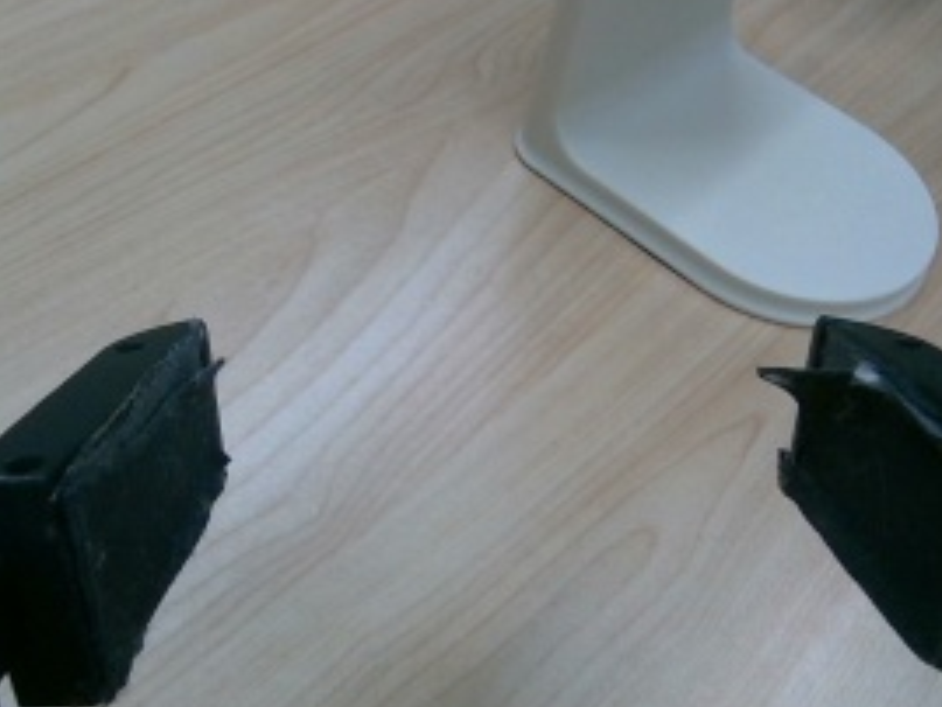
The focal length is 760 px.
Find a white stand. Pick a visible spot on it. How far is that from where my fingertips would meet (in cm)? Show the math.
Where the fingertips would meet: at (492, 349), depth ≈ 10.8 cm
White stand: at (754, 187), depth ≈ 24.4 cm
Forward = object depth - fingertip depth = 24.4 - 10.8 = 13.6 cm
Right of the fingertips ≈ 9.0 cm
Down from the fingertips ≈ -5.8 cm
Straight-line distance = √(forward² + right² + down²) = √(13.6² + 9.0² + (-5.8)²) = 17.3 cm
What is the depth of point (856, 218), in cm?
24.1
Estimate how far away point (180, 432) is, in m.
0.094
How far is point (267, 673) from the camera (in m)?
0.159
